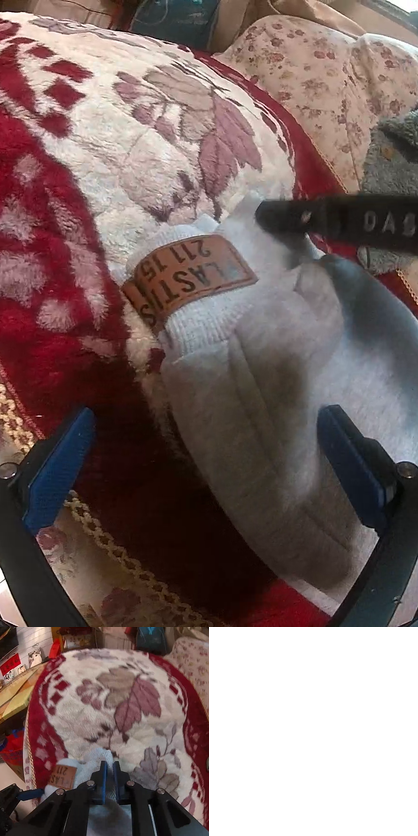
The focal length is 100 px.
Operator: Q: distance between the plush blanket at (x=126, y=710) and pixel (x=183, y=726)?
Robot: It comes to 175 mm.
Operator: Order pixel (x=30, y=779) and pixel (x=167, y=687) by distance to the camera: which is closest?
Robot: It looks like pixel (x=30, y=779) is nearer.
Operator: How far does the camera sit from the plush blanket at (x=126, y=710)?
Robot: I'd estimate 179 mm.
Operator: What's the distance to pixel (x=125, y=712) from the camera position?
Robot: The depth is 179 mm.
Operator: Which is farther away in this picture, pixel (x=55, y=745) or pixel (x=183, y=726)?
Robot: Pixel (x=183, y=726) sits farther back.
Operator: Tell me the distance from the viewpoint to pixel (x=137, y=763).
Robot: I'd estimate 175 mm.
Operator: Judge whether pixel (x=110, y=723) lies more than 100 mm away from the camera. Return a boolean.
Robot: True
